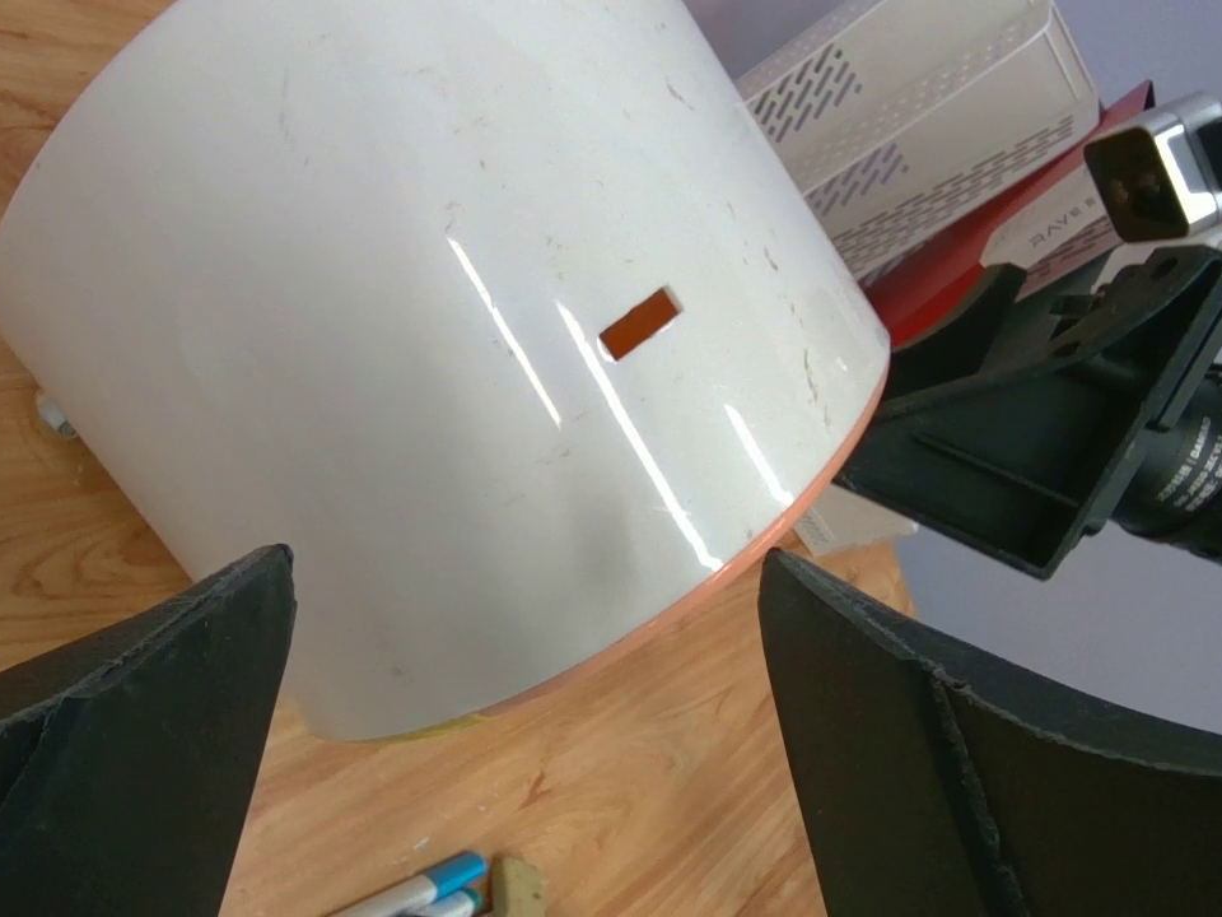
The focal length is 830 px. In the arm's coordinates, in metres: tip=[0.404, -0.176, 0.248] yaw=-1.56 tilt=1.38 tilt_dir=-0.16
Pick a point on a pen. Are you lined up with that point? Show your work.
Pen: at (463, 867)
Going straight down, the gripper lands at: (130, 715)
Gap right in the image ~ 0.156 m
Gap up in the image ~ -0.052 m
Image right, in the arm's axes = (cos(yaw), sin(yaw)) = (cos(-1.56), sin(-1.56)) = (0.011, -1.000)
Image up, in the arm's axes = (-sin(yaw), cos(yaw)) = (1.000, 0.011)
Move = gap right * image right + gap up * image up = 0.156 * (0.011, -1.000) + (-0.052) * (1.000, 0.011) = (-0.050, -0.157) m
New position = tip + move = (0.404, -0.176) + (-0.050, -0.157) = (0.354, -0.333) m
Length of the move = sqrt((-0.050)**2 + (-0.157)**2) = 0.165 m
Lined up (within 0.02 m)? 0.165 >= 0.02, so no
